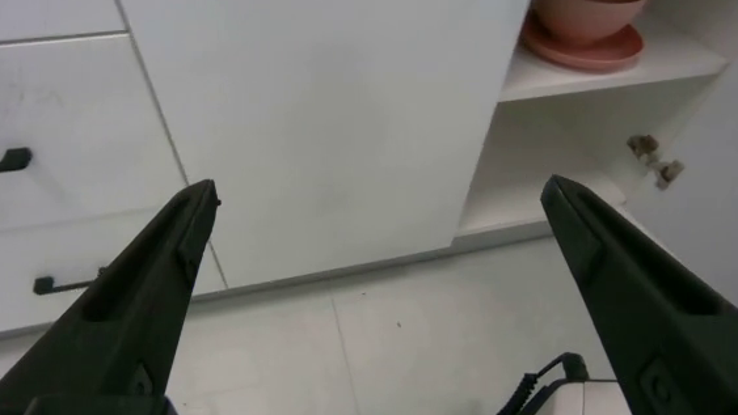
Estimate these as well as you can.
### What distance is pixel (310, 7) from the camera at?
36.8 centimeters

### How far from the camera would you say pixel (241, 9) is?
35.6 centimeters

### Distance of pixel (241, 9) relative to pixel (310, 7)?
5.7 centimeters

### Which of pixel (329, 360) and pixel (472, 288) is the camera farther from?
pixel (472, 288)

### Between pixel (703, 183) and pixel (203, 164), what's closest to the camera?
pixel (203, 164)

### For the log: distance between pixel (329, 360) and pixel (203, 164)?
39.1 centimeters

